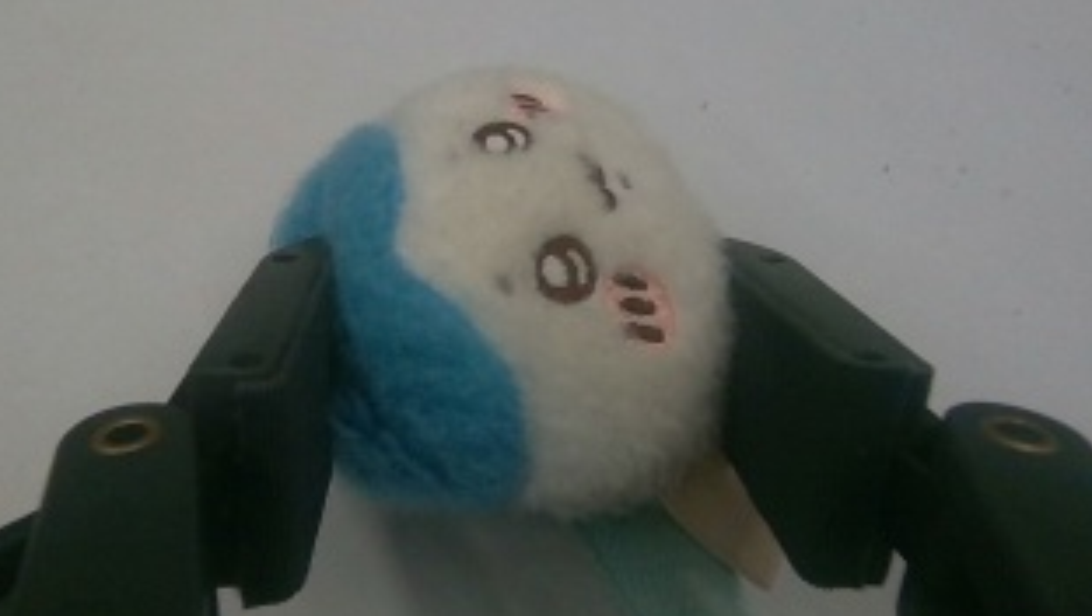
To grasp the small felt toy, what opening width is needed?
a) 42 millimetres
b) 65 millimetres
c) 27 millimetres
a
What's the distance from my viewpoint to the small felt toy?
a) 75 millimetres
b) 44 millimetres
a
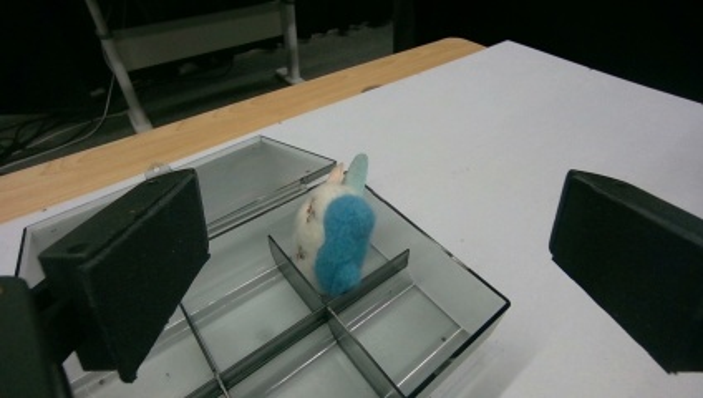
What's the distance from my viewpoint to the small felt toy?
a) 192 millimetres
b) 365 millimetres
a
